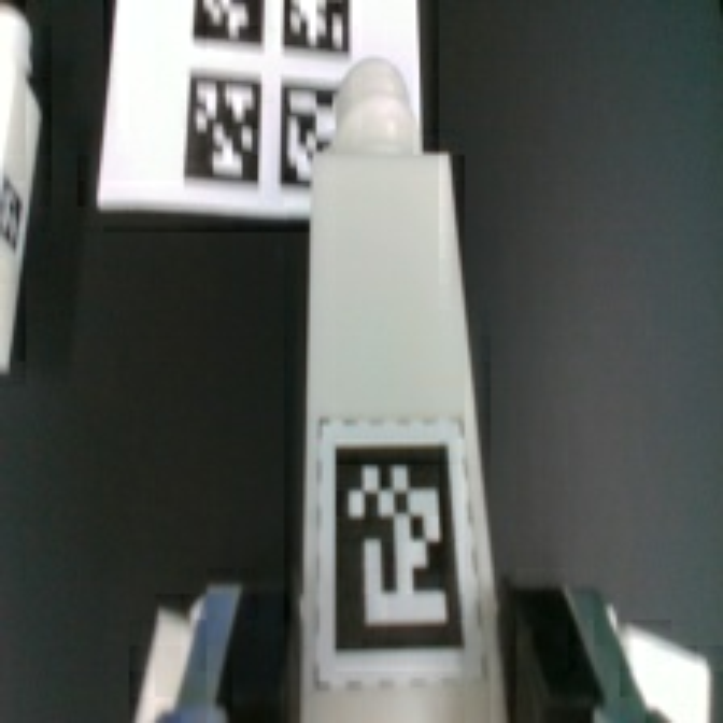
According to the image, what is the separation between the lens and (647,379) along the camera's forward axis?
13.66 inches

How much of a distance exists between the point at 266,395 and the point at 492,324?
15.0 centimetres

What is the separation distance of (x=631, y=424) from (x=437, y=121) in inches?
6.89

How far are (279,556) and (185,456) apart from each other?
0.065 meters

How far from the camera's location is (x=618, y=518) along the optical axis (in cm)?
32.7

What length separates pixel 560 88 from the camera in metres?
0.382

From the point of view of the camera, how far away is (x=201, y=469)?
0.303m

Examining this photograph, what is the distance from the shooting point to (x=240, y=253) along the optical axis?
12.95 inches

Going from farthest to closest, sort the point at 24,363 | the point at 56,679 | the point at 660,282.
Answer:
1. the point at 660,282
2. the point at 24,363
3. the point at 56,679

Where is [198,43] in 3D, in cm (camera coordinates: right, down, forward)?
(-11.6, -12.1, 35.3)

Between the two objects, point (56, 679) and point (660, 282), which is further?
point (660, 282)

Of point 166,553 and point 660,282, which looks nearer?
point 166,553

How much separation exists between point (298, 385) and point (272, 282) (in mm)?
42

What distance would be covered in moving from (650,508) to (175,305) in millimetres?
311

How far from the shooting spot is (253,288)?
0.325m

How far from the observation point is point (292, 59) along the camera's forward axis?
359 millimetres

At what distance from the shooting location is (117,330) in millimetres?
311

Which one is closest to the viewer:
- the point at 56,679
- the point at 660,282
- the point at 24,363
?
the point at 56,679

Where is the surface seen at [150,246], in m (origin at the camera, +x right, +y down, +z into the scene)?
(-0.137, -0.039, 0.323)

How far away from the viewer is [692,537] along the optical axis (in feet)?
1.084

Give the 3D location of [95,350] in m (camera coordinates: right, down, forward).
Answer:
(-0.163, -0.002, 0.307)

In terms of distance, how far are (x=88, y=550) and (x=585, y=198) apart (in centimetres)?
34.7
